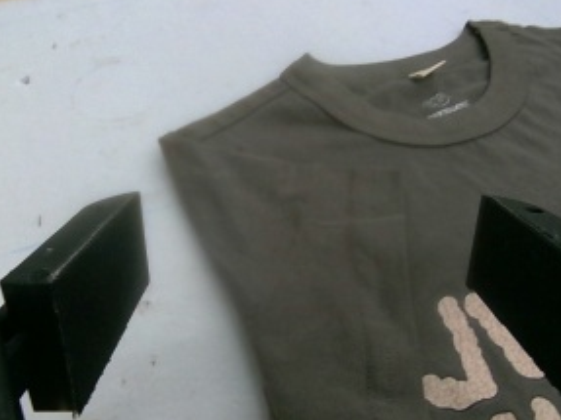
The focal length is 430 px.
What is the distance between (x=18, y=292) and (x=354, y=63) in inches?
8.84

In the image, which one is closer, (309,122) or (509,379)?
(509,379)

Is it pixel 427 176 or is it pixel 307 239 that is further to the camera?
pixel 427 176

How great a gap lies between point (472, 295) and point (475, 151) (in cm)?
7.9

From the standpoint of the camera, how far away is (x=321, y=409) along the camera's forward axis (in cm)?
14.1

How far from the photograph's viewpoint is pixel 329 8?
0.920 feet

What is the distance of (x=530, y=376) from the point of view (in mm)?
150

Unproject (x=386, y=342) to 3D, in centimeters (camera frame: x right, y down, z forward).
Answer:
(3.8, 4.8, 15.4)

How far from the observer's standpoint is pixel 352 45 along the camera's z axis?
258 millimetres

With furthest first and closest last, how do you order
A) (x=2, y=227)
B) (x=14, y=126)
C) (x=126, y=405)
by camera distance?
(x=14, y=126) → (x=2, y=227) → (x=126, y=405)

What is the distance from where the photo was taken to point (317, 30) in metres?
0.266

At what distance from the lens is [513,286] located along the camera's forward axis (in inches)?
3.52

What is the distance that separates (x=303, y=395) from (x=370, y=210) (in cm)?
8.3

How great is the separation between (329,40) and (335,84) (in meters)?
0.048

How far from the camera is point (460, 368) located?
151 millimetres

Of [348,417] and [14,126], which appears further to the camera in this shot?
[14,126]

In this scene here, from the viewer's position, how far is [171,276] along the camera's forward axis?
0.546 feet

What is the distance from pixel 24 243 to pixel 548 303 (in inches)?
7.13

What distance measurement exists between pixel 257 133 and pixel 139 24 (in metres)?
0.123

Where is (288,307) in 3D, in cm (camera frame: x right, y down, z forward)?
(0.3, 3.7, 16.1)

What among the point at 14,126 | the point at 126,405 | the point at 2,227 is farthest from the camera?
the point at 14,126

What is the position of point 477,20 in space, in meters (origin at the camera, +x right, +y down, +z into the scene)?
(0.129, -0.124, 0.279)

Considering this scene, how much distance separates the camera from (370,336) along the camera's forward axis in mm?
155
